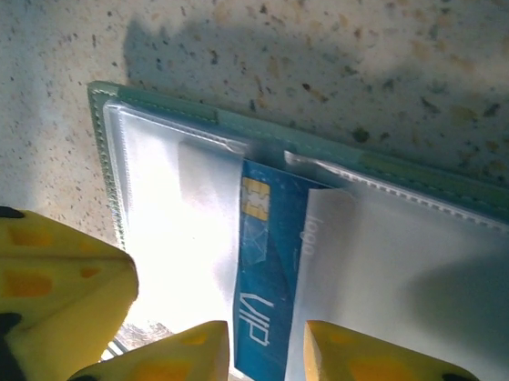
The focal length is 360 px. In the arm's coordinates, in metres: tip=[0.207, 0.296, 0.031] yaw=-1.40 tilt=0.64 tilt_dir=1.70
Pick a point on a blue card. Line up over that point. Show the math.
Blue card: at (264, 267)
Spot straight below the gripper: (294, 309)
Gap right in the picture ≈ -0.010 m
Gap up in the picture ≈ 0.010 m
Picture right, in the arm's axes = (cos(yaw), sin(yaw)) = (cos(-1.40), sin(-1.40)) = (0.170, -0.985)
Picture up, in the arm's axes = (-sin(yaw), cos(yaw)) = (0.985, 0.170)
Move = gap right · picture right + gap up · picture up = -0.010 · (0.170, -0.985) + 0.010 · (0.985, 0.170) = (0.008, 0.012) m
New position = tip + move = (0.207, 0.296) + (0.008, 0.012) = (0.215, 0.308) m
Length of the move = √(0.008² + 0.012²) = 0.014 m
Lined up to begin with (within 0.02 m)? 0.014 < 0.02, so yes
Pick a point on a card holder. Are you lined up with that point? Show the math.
Card holder: at (442, 184)
Spot straight below the gripper: (294, 309)
Gap right in the picture ≈ 0.031 m
Gap up in the picture ≈ 0.043 m
Picture right, in the arm's axes = (cos(yaw), sin(yaw)) = (cos(-1.40), sin(-1.40)) = (0.170, -0.985)
Picture up, in the arm's axes = (-sin(yaw), cos(yaw)) = (0.985, 0.170)
Move = gap right · picture right + gap up · picture up = 0.031 · (0.170, -0.985) + 0.043 · (0.985, 0.170) = (0.048, -0.023) m
New position = tip + move = (0.207, 0.296) + (0.048, -0.023) = (0.255, 0.273) m
Length of the move = √(0.048² + (-0.023)²) = 0.053 m
Lined up (within 0.02 m)? 0.053 ≥ 0.02, so no
